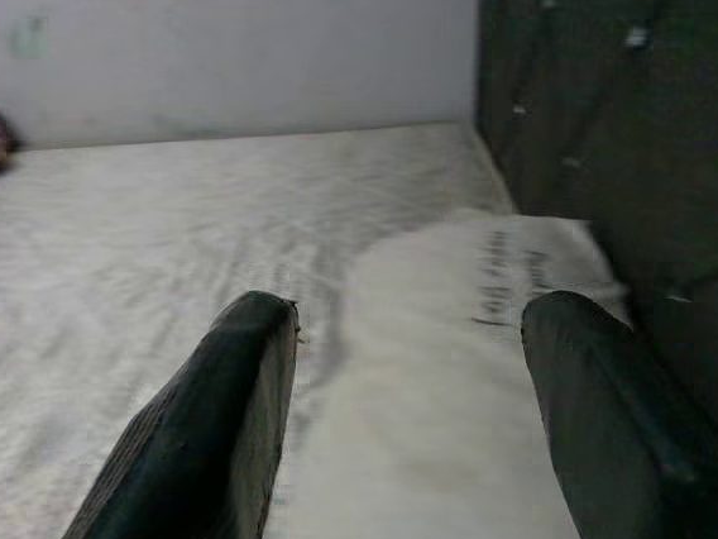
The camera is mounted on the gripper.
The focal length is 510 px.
* **point (250, 347) distance from lens (centimeters):** 8
* **point (343, 423) distance from lens (centimeters):** 40
* **point (516, 521) distance from lens (centimeters):** 31
* **point (378, 425) distance from lens (centimeters):** 39
* **point (281, 373) distance from lens (centimeters):** 9
* **point (338, 243) distance from lens (centimeters):** 90
